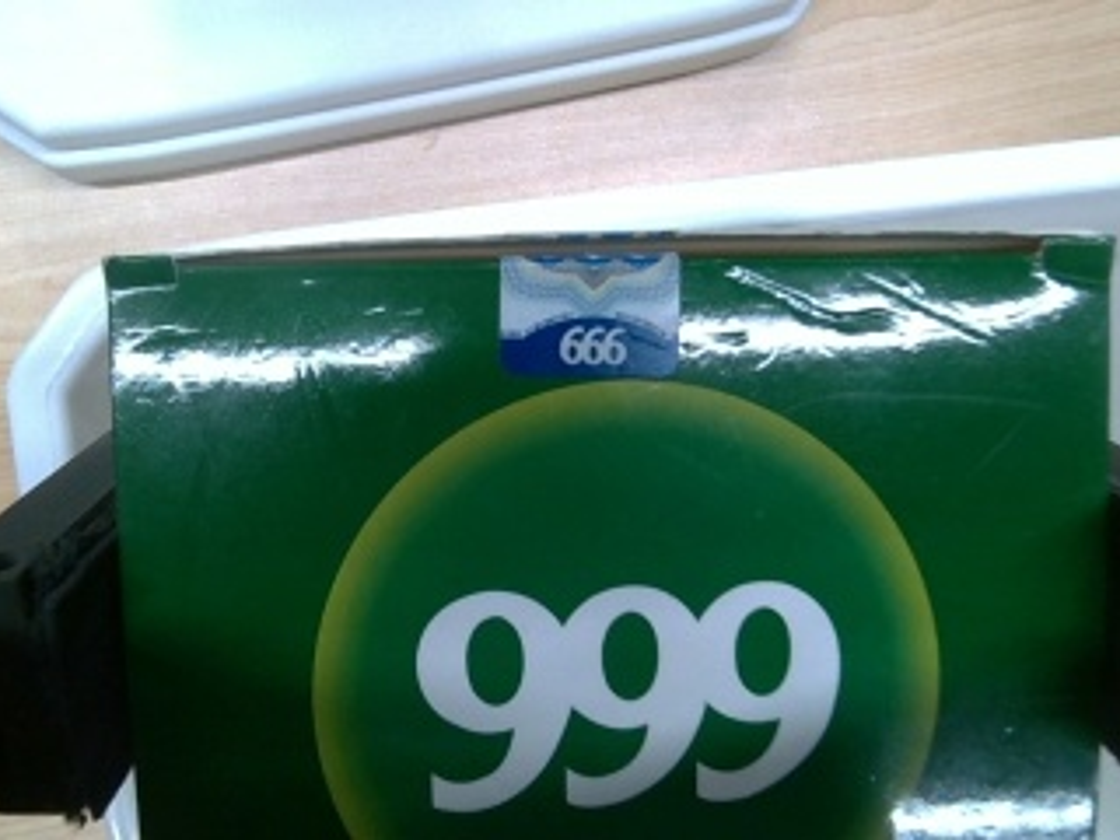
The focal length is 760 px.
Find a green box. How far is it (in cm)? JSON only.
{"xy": [610, 516], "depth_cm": 6.6}
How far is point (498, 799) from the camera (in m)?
0.07
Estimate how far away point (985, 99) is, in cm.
24.8
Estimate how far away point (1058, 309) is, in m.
0.07
